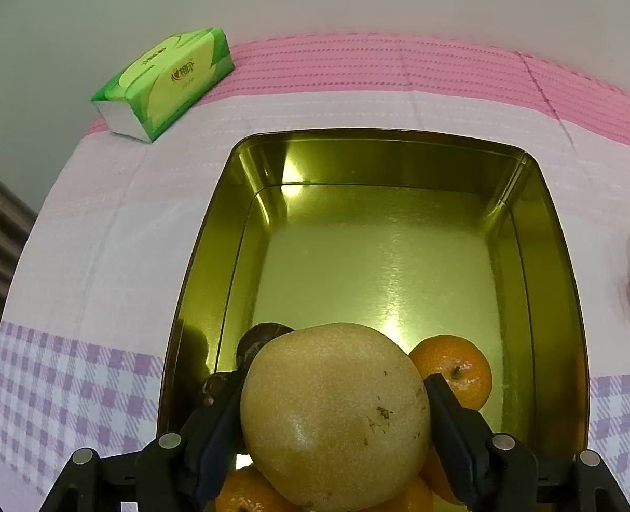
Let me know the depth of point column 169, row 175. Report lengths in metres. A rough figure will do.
0.24
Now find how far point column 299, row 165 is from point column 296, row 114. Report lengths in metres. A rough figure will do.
0.09
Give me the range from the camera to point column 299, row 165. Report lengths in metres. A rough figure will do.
0.19
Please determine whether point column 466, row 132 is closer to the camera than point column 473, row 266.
No
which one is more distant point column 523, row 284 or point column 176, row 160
point column 176, row 160
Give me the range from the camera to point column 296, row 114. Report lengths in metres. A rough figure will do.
0.26
